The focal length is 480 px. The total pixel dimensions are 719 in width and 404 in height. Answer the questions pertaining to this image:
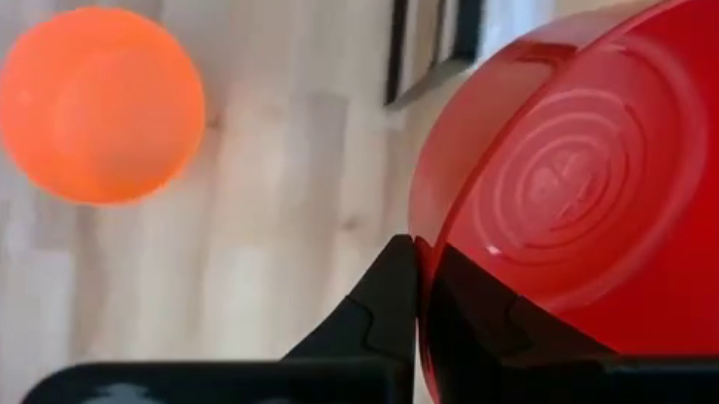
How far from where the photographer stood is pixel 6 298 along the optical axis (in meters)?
0.33

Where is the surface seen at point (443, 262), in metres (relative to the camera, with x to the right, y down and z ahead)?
(0.016, 0.011, 0.090)

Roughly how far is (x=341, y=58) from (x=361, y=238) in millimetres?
131

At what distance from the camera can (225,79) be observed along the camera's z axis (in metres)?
0.34

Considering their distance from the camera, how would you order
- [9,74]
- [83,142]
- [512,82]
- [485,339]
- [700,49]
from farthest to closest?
[83,142]
[9,74]
[700,49]
[512,82]
[485,339]

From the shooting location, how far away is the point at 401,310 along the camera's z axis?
0.07 metres

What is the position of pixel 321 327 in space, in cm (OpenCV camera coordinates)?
(-0.5, 1.7, 6.7)

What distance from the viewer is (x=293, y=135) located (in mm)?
343

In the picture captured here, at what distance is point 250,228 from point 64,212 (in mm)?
124

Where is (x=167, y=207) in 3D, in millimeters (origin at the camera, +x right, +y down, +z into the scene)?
(-132, 4, 339)

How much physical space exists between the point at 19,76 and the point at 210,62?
0.11 m

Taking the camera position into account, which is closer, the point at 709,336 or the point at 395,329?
the point at 395,329

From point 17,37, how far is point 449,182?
0.35m

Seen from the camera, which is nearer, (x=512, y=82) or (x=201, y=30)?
(x=512, y=82)

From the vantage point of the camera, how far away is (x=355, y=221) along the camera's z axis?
351mm

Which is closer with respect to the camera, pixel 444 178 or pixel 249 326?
pixel 444 178

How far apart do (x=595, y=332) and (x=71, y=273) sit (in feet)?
1.08

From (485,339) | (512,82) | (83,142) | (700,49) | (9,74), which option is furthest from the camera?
(83,142)

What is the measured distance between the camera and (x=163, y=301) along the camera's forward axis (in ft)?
1.13

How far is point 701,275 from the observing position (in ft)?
0.46

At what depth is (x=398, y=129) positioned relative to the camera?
1.147 ft

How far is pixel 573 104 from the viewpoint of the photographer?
12.8 centimetres

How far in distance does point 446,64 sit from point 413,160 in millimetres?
169
